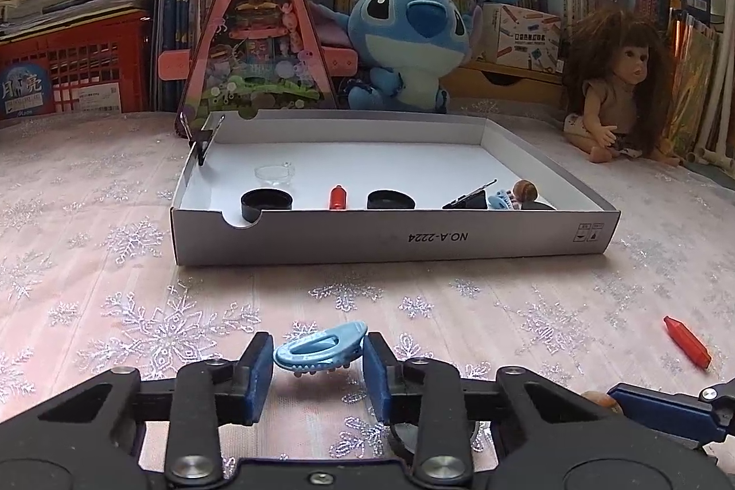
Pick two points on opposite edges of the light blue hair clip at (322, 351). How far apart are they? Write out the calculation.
Actual span: about 1.6 cm
Edge pixels: (316, 331), (328, 369)
Span in the image = sqrt((328 - 316)^2 + (369 - 331)^2) = 40 px
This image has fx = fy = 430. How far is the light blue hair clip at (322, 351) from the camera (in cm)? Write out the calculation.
Distance from the camera = focal length * actual span / span in the image = 430 * 1.6 / 40 = 17.2 cm
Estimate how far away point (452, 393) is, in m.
0.085
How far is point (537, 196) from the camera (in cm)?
35.2
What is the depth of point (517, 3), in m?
0.540
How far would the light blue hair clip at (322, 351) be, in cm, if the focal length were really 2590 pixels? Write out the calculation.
Distance from the camera = focal length * actual span / span in the image = 2590 * 1.6 / 40 = 103.6 cm
